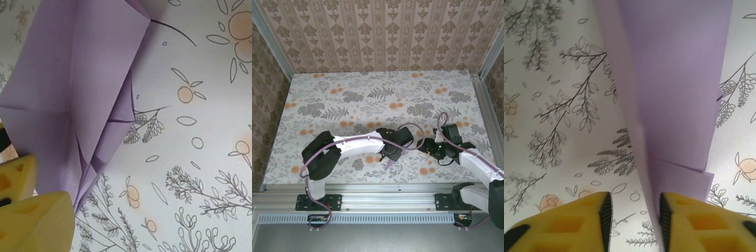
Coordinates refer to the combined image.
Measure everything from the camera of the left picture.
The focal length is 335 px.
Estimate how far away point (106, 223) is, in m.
0.211
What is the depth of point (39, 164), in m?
0.193
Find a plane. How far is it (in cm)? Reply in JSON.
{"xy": [79, 69], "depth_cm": 19.0}
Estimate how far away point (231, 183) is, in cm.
14.4
